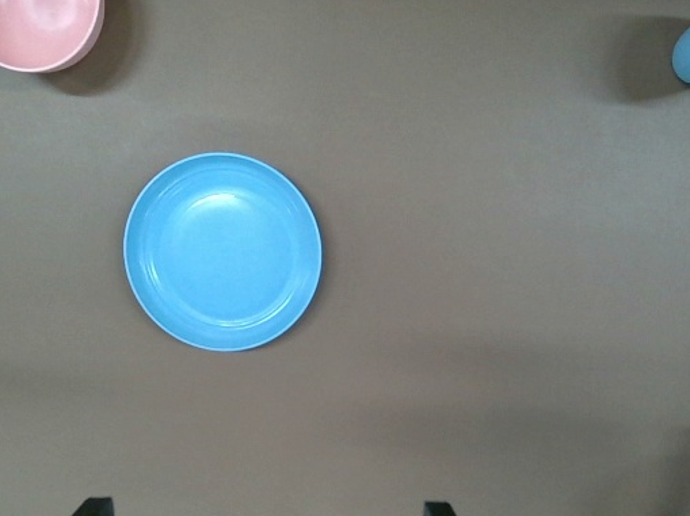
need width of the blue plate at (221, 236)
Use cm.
20.0 centimetres
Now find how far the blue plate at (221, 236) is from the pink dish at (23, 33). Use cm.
26.2 centimetres
